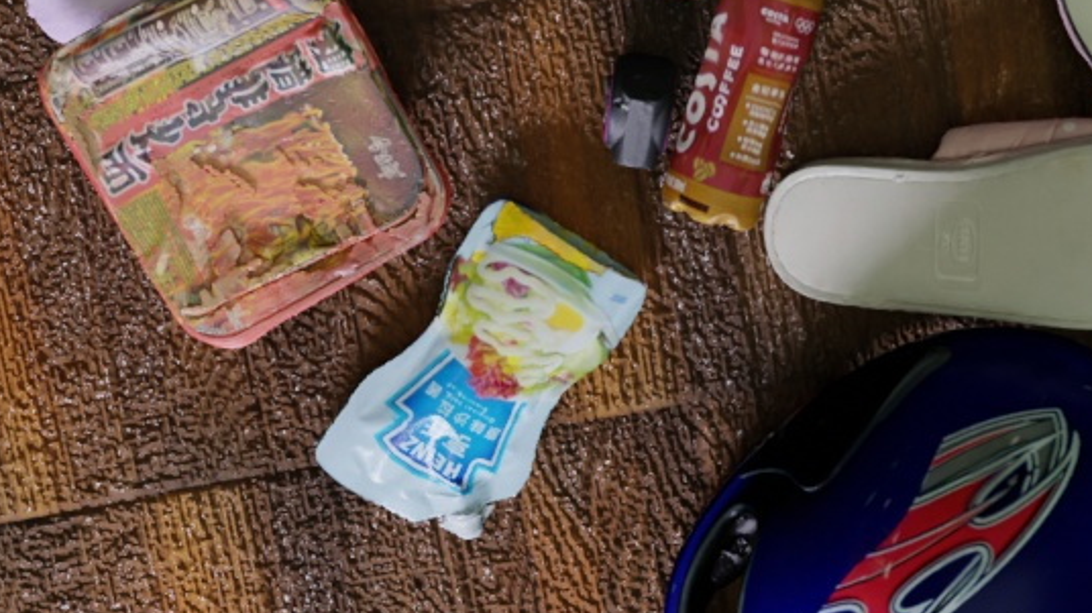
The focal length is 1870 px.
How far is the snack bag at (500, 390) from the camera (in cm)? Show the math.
Endpoints: (578, 235), (388, 511)
Real size ≈ 18.9 cm
Size in pixels = √((578 − 388)² + (511 − 235)²) = 335 px
Distance from the camera = focal length × real size ÷ size in pixels = 1870 × 18.9 ÷ 335 = 105.5 cm
